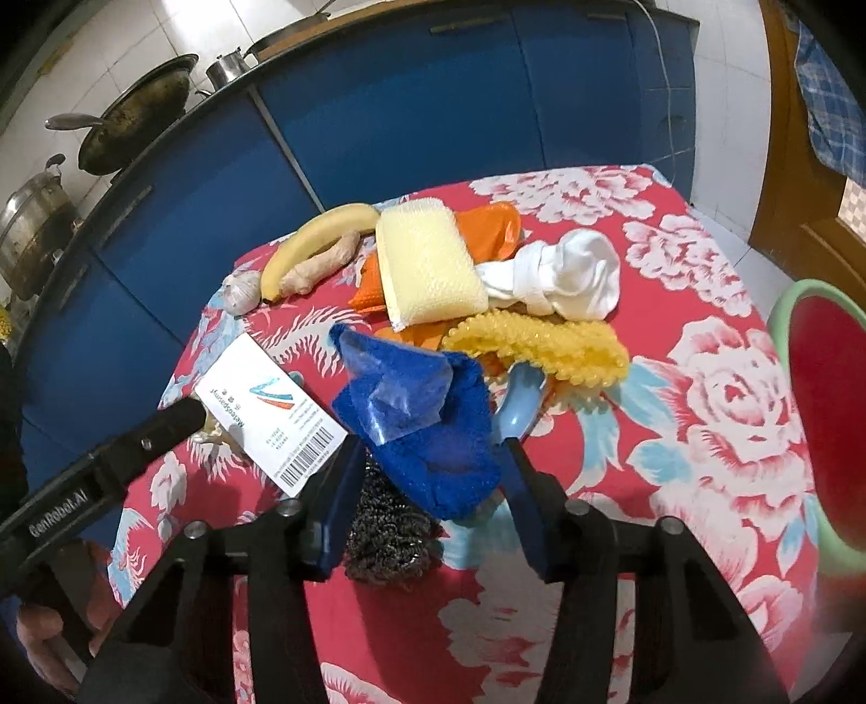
Set the gripper width for the yellow sponge at (431, 282): how wide is it? ~5.2 centimetres
Set the gripper width for the blue cloth at (443, 465): how wide is it? ~5.9 centimetres
Depth of the yellow sponge at (431, 282) from the viewer? ~18.1 centimetres
Need depth of the blue cloth at (443, 465) from the camera. ~11.5 centimetres
